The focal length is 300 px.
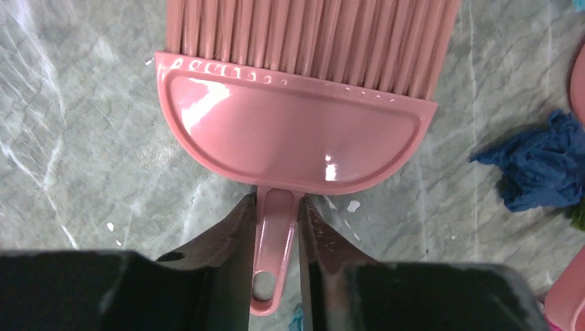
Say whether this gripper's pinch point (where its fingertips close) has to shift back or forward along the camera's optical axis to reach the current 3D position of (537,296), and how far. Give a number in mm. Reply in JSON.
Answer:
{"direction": "forward", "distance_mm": 29}

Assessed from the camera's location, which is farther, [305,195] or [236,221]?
[305,195]

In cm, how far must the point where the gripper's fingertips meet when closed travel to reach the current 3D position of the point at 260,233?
2.0

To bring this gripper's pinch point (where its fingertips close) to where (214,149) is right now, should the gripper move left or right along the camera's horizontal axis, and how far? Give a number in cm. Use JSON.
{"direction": "left", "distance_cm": 2.8}

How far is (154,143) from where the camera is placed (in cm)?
14.2

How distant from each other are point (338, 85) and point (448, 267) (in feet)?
0.322

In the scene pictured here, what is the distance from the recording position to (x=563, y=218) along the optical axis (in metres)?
0.161

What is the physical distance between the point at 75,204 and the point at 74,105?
51 millimetres

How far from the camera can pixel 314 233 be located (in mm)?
95

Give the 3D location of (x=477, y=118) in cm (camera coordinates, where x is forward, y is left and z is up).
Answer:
(14.2, -8.9, 2.4)

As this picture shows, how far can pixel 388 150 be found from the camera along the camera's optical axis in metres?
0.134

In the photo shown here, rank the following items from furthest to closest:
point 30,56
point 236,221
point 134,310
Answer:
point 30,56 → point 236,221 → point 134,310

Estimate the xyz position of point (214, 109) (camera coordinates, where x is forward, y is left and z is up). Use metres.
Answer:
(0.128, 0.033, 0.025)

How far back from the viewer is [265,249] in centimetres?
15.8

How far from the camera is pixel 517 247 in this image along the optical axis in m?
0.167

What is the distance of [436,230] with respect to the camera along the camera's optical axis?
6.37 inches

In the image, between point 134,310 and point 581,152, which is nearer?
point 134,310

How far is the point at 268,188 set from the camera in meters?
0.145

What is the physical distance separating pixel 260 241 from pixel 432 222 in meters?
0.093

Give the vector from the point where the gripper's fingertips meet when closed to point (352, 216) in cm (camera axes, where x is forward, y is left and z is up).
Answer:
(0.8, -3.8, -0.8)

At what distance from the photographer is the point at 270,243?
0.156 meters

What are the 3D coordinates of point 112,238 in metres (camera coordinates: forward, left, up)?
(0.158, 0.096, -0.038)

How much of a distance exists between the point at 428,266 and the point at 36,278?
0.044 m

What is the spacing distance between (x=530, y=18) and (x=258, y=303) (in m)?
0.194

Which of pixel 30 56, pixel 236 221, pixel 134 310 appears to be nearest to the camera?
pixel 134 310

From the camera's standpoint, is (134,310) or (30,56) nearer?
(134,310)

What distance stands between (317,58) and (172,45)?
5.9 centimetres
